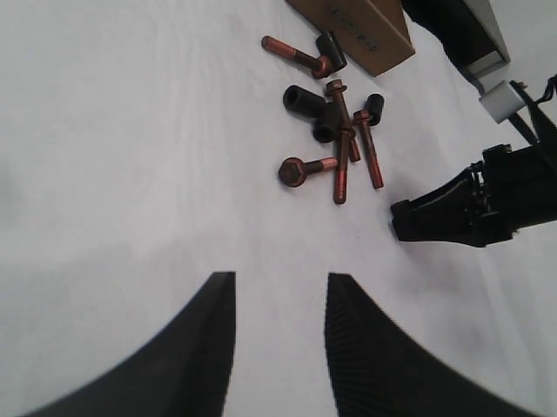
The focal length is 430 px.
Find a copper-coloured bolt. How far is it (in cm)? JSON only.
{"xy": [360, 116], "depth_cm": 39.6}
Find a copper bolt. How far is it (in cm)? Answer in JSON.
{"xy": [335, 87], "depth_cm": 37.5}
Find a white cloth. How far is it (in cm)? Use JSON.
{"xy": [148, 132], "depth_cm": 22.5}
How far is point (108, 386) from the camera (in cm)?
6.6
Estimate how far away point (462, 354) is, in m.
0.41
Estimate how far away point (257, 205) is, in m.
0.27
